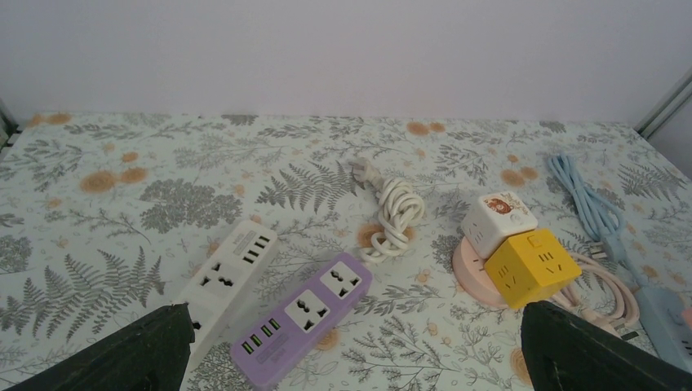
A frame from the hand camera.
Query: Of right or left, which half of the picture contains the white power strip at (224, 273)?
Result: left
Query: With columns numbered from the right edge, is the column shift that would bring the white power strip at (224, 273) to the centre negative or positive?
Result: negative
